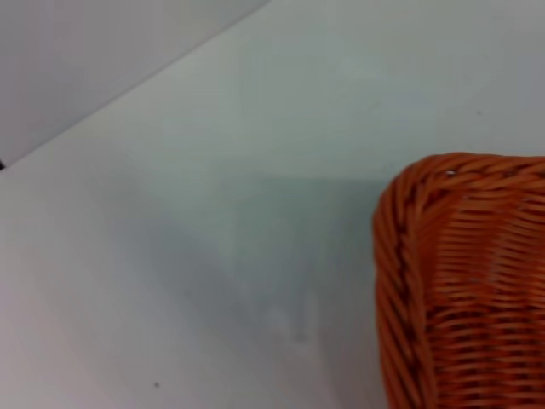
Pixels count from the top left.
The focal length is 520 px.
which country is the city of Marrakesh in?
Marrakesh is in Morocco.

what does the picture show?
Part of an orange-brown wicker basket on a mostly bare, pale surface.

Are the camera and the basket seen at (464, 282) separated by more than 610 mm?
Nope.

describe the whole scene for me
A woven orange-brown basket sits at the right side of the view, cut off by the frame. The rest is mostly a plain pale surface with soft shadows and a few small dark specks. A greyish area fills the upper left corner, separated by a diagonal edge.

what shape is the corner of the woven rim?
It's rounded.

how far away is the point at (65, 14) from the camera in this shot
Tell me briefly.
Close to 239 mm.

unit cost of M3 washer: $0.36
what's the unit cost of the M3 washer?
The M3 washer costs $0.36 each.

